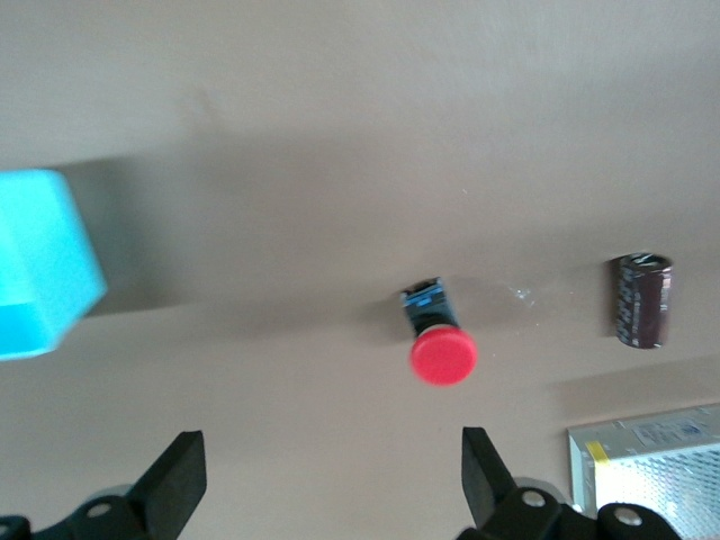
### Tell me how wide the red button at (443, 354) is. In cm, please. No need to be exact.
4

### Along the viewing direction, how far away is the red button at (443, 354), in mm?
247

